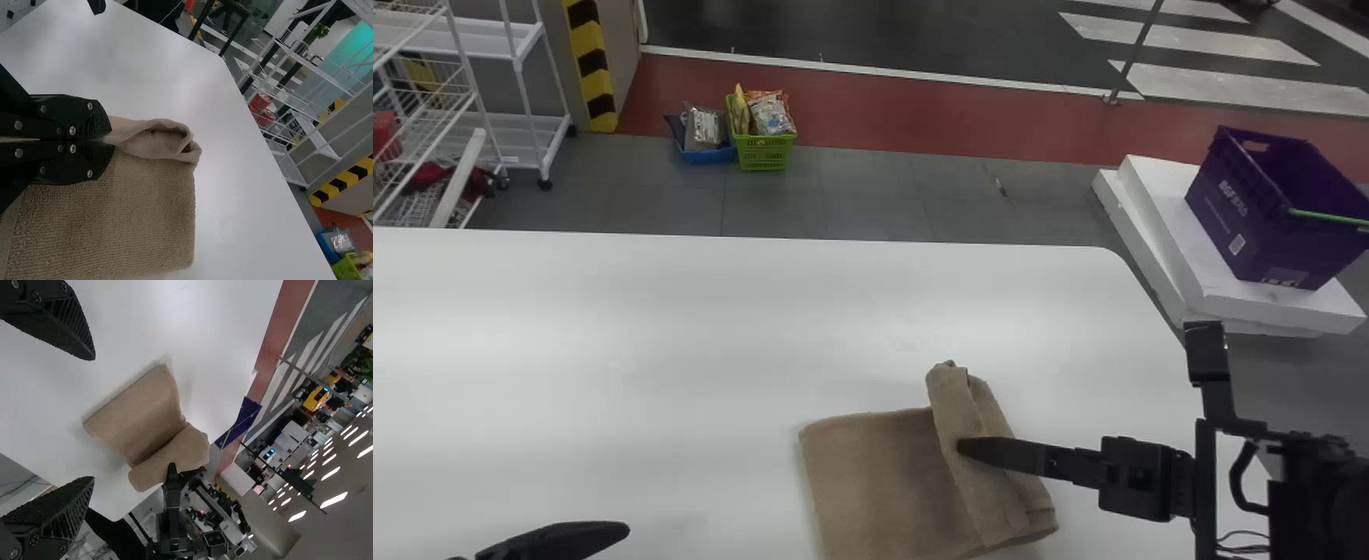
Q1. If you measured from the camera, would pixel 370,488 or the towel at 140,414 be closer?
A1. the towel at 140,414

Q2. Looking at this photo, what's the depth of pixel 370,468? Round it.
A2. 5.4 m

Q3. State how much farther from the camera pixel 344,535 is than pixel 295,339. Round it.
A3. 0.8 m

